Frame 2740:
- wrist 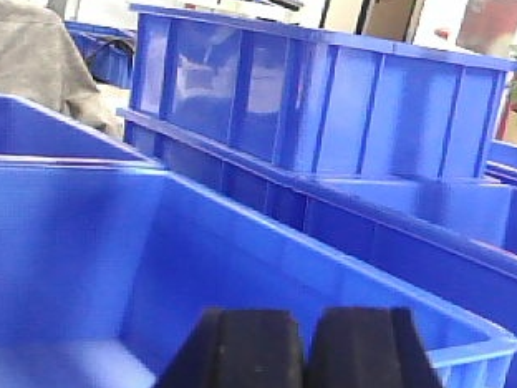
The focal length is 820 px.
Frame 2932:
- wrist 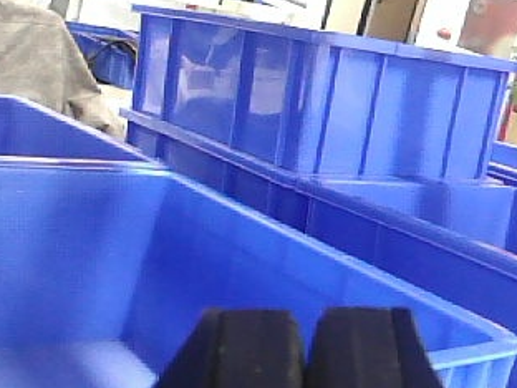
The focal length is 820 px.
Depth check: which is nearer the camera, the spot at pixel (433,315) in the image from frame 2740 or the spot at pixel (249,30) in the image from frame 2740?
spot at pixel (433,315) in the image from frame 2740

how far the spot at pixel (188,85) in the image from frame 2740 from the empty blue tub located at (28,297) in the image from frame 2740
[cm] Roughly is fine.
42

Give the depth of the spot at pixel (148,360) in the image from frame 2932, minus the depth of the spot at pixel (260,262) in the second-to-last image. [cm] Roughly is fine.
11

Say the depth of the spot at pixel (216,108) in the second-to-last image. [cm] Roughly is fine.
99

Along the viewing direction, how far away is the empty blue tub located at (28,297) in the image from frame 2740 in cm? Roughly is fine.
69

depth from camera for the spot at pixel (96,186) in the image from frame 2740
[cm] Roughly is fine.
70

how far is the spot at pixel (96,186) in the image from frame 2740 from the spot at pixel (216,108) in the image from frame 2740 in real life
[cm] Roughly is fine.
32

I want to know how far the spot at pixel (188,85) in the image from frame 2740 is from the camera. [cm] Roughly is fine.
104

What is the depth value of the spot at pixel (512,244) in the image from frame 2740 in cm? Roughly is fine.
99

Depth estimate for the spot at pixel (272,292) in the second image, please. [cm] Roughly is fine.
58

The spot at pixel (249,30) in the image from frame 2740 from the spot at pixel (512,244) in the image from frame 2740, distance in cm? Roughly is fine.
41

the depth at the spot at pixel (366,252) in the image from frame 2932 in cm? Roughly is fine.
74

